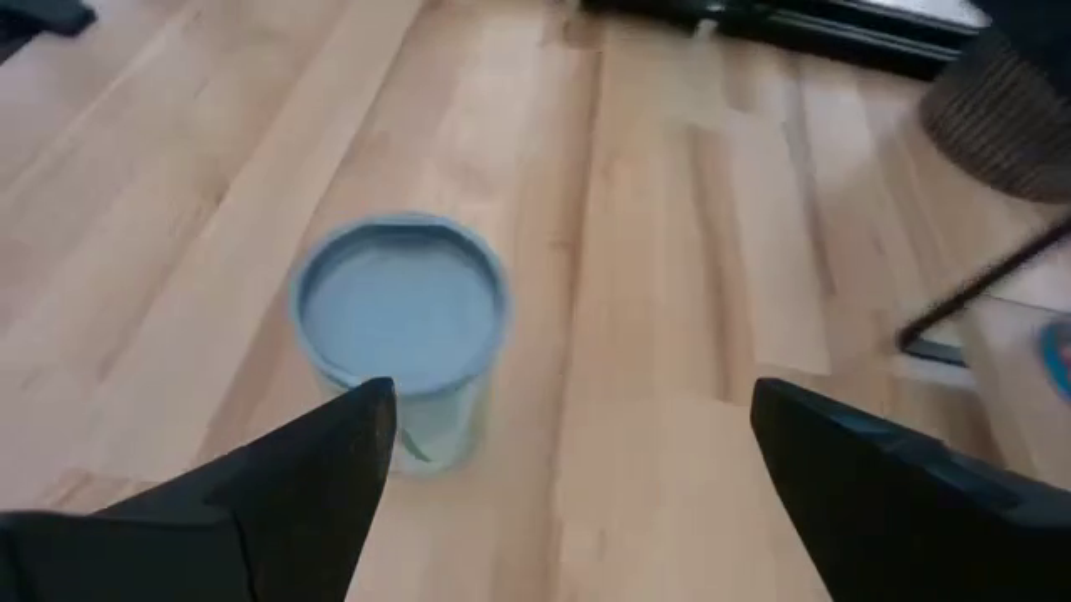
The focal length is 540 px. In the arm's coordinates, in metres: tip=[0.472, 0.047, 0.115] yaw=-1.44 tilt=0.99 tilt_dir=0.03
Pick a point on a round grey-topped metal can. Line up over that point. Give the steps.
Round grey-topped metal can: at (399, 291)
Spot straight below the gripper: (511, 534)
Error right in the image: about -0.047 m
Error up in the image: about 0.052 m
Image right, in the arm's axes = (cos(yaw), sin(yaw)) = (cos(-1.44), sin(-1.44)) = (0.130, -0.991)
Image up, in the arm's axes = (-sin(yaw), cos(yaw)) = (0.991, 0.130)
Move = error right * image right + error up * image up = -0.047 * (0.130, -0.991) + 0.052 * (0.991, 0.130) = (0.045, 0.053) m
Goal = tip + move = (0.472, 0.047) + (0.045, 0.053) = (0.517, 0.100) m
Distance to move = sqrt(0.045^2 + 0.053^2) = 0.070 m
Already lined up (within 0.02 m)? 0.070 >= 0.02, so no
